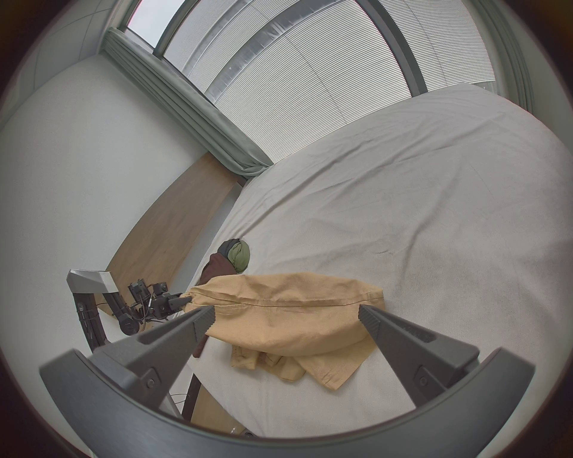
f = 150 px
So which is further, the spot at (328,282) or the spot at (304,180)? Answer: The spot at (304,180), by depth.
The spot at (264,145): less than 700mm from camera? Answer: No
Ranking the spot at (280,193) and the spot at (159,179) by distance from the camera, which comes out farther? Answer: The spot at (159,179) is the farther one.
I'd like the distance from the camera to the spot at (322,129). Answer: Maybe 1051mm.
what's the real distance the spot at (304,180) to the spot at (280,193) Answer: They're about 151mm apart.
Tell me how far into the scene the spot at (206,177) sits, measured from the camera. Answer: 1171mm or so.
